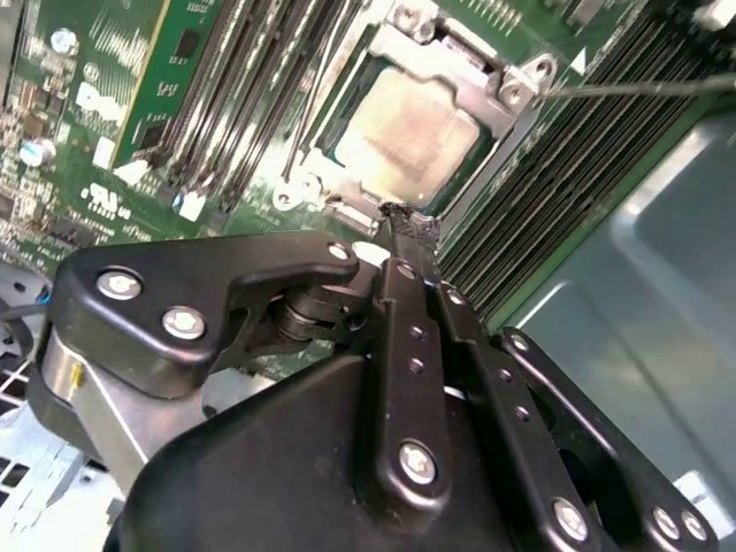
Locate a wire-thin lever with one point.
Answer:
(644,86)

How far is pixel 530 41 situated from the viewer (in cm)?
15.8

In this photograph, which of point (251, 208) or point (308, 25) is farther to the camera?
point (251, 208)

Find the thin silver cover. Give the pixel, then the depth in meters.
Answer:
(512, 86), 0.160 meters

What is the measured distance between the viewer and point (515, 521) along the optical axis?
2.63 inches

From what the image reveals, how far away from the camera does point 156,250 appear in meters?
0.081

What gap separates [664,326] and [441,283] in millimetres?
78

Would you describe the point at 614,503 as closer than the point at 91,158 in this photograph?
Yes

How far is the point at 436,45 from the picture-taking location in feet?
0.502

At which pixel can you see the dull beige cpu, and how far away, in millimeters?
[408,128], 166 millimeters

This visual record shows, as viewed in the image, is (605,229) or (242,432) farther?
(605,229)

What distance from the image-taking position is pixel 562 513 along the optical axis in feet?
0.214

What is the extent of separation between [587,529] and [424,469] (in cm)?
2.6

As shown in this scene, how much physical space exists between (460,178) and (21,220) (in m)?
0.187

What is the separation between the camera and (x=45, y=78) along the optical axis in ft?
0.543

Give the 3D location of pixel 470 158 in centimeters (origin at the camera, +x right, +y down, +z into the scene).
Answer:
(4.0, -4.4, 17.3)

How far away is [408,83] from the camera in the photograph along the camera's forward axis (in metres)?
0.159

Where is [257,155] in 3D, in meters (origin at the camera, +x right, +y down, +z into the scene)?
(-0.042, -0.046, 0.177)

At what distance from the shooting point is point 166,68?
0.142m

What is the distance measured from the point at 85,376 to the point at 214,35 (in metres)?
0.128
